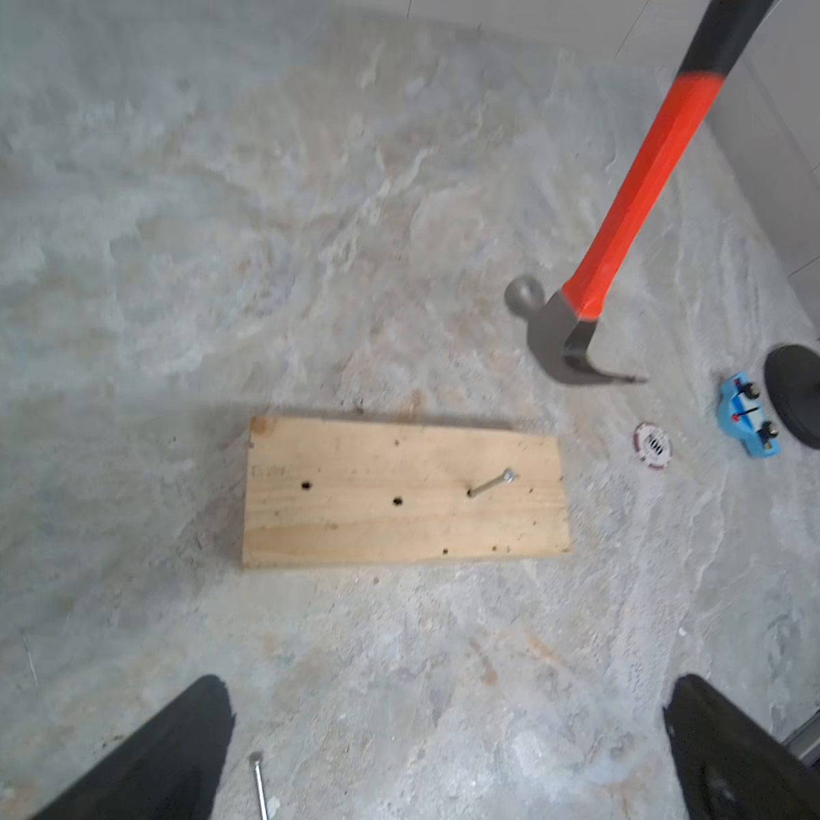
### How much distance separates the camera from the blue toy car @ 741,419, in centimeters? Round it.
about 43 centimeters

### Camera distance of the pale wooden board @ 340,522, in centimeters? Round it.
about 25 centimeters

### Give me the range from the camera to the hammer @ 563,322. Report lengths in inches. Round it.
about 9 inches

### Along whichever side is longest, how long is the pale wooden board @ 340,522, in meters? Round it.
about 0.19 meters

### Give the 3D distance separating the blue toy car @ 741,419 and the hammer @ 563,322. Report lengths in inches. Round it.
about 12 inches

